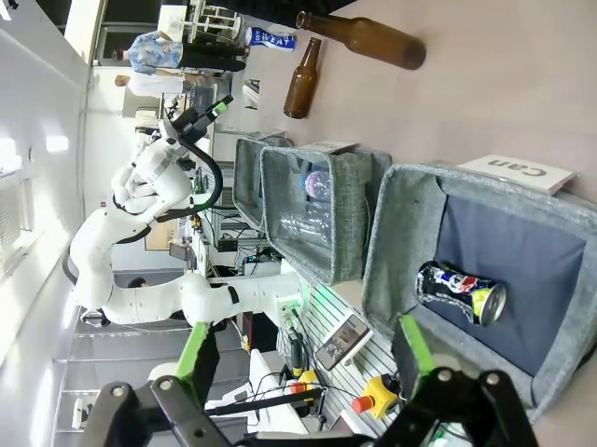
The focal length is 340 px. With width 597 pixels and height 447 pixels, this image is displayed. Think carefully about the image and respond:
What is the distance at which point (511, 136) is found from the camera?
1.047 ft

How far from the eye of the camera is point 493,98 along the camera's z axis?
13.12 inches

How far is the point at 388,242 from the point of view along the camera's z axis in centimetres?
44.1

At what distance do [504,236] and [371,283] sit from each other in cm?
18.7

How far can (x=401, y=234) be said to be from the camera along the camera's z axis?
0.447m

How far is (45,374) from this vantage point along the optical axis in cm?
279.2

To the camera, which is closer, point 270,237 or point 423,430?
point 423,430

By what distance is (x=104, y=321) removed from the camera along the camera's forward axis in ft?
7.172

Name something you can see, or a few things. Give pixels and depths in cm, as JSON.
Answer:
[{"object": "crushed can", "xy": [462, 290], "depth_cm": 34.2}]

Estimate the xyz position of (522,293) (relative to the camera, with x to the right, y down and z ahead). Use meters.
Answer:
(0.245, 0.070, 0.307)

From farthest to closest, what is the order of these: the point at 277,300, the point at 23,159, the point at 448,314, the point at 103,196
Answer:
the point at 103,196 → the point at 23,159 → the point at 277,300 → the point at 448,314

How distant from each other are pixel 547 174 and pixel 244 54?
14.973 ft

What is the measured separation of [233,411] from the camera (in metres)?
0.698

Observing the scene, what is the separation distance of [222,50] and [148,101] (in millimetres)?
2037

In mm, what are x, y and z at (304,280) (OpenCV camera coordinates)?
(19, 166, 1091)

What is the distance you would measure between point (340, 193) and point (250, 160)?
617 mm

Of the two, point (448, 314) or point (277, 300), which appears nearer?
point (448, 314)

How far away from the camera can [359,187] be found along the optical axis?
500mm
